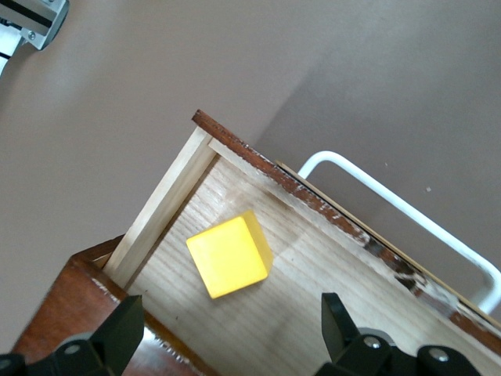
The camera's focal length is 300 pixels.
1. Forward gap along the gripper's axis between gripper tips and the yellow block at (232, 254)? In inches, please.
Estimated 2.1in.
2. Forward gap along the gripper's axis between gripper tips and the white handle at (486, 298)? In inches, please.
Estimated 6.5in.
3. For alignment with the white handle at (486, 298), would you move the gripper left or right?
Looks like right.
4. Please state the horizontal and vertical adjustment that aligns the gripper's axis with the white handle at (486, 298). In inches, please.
Shift 10.9in right and 3.3in down.
